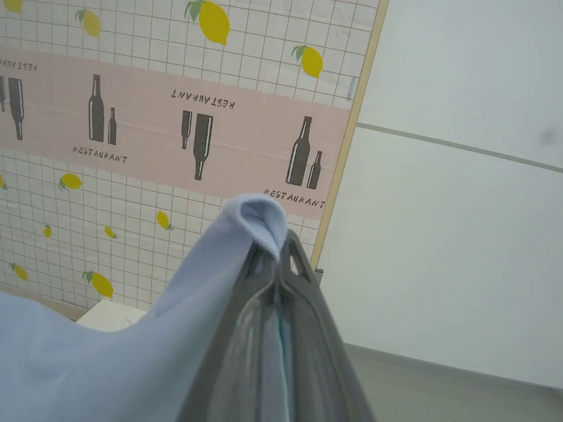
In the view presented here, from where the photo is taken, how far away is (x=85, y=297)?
0.990 m

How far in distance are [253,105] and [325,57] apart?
0.209m

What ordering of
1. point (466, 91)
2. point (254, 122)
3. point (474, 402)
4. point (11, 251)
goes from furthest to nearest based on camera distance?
point (474, 402) → point (11, 251) → point (466, 91) → point (254, 122)

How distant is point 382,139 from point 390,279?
1.605ft

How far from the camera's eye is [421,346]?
3.643ft

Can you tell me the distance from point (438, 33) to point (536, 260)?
0.793 m

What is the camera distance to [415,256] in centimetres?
100.9

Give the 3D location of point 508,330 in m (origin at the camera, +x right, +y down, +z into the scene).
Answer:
(0.819, 0.431, 1.060)

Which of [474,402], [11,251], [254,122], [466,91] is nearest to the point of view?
[254,122]

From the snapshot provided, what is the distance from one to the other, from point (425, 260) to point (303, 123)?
2.104ft

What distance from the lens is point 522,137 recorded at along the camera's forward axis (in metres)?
0.883

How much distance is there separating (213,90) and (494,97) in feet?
2.655

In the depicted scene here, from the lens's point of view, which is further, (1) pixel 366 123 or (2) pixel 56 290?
(2) pixel 56 290

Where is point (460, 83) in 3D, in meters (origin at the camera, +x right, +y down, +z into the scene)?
(0.520, -0.372, 0.854)

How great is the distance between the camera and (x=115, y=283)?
0.956 metres

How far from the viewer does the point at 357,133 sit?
2.969 feet

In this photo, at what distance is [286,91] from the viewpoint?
737mm

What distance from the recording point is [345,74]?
71.5cm

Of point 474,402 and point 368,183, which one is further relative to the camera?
point 474,402

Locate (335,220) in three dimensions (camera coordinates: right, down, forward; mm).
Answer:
(184, 32, 991)

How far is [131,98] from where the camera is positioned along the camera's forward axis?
2.523ft

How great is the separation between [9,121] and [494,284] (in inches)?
65.43

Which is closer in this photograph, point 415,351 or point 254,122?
point 254,122
